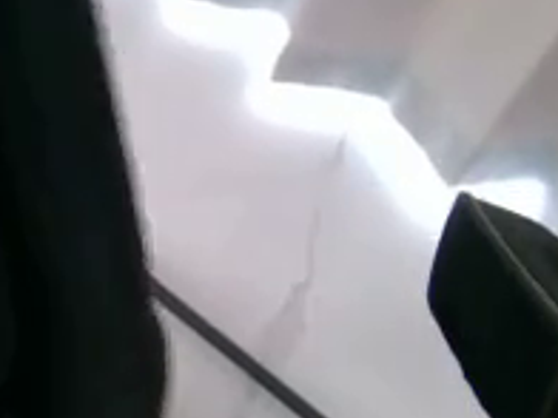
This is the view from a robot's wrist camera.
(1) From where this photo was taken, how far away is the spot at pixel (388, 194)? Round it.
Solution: 1.3m
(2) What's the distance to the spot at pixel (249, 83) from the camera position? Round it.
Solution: 1.3m
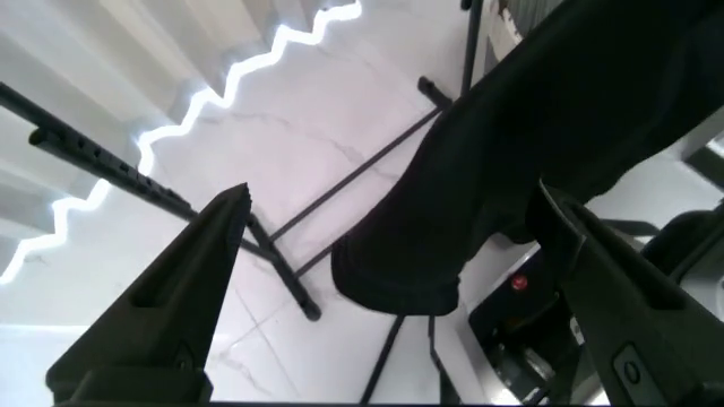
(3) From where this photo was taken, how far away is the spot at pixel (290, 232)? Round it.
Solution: 1.1m
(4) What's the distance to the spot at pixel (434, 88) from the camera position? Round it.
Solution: 1.2m
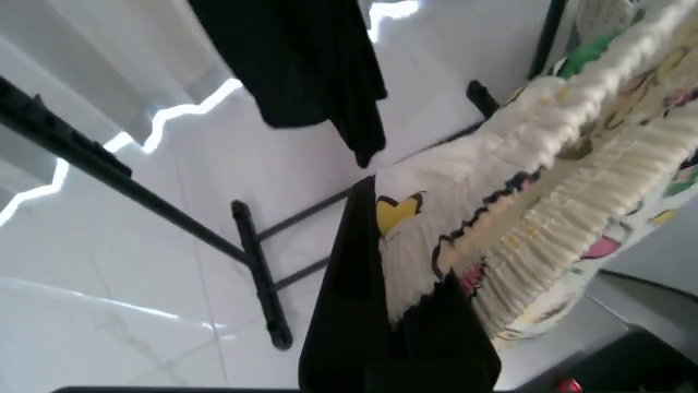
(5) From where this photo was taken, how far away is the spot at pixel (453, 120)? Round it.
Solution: 1.0m
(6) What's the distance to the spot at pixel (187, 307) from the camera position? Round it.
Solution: 0.9m
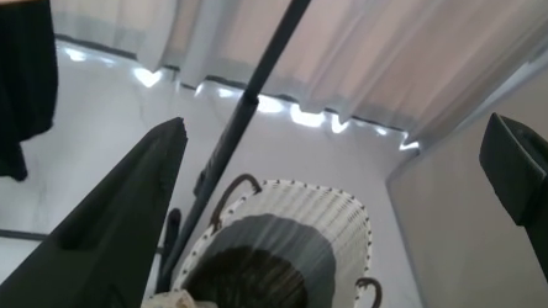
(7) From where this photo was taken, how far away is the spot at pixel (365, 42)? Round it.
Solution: 1.4m
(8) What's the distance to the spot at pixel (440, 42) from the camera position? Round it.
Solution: 1.5m
